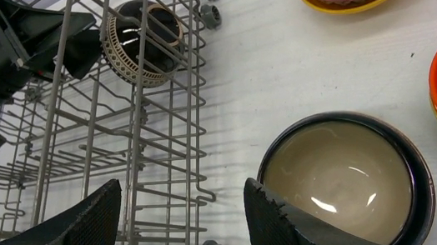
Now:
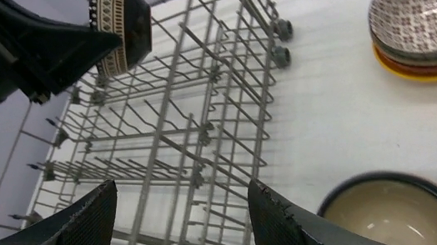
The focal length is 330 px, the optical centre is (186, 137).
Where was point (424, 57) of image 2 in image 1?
out of view
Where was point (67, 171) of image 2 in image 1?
[10, 177]
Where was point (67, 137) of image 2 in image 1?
[4, 141]
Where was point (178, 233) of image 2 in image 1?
[129, 222]
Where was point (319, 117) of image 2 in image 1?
[255, 73]
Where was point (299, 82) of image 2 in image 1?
[231, 39]
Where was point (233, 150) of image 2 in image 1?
[170, 124]
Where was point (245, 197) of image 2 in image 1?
[191, 170]
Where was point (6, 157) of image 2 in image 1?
out of view
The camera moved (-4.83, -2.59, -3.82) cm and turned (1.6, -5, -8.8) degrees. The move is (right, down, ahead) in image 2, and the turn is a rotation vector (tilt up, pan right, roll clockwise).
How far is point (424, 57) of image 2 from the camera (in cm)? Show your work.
Match in image 1: out of view, so can't triangulate
Depth by eye ≈ 32.2 cm
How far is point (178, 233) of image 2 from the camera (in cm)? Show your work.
Match in image 1: (129, 222)
Lens distortion: small
Corrected for the turn = (129, 222) rotated by (-1.6, 5, 8.8) degrees = (145, 223)
Disparity in x = 145 − 178 = -33 px
Pixels from centre = 145 − 186 = -41 px
Depth = (focal length × move right − pixels from centre × move ahead) ÷ disparity = (330 × (-4.83) − (-41) × (-3.82)) ÷ (-33) = (-1593.9 − 156.62) ÷ (-33) = -1750.52 ÷ (-33) = 53.0 cm
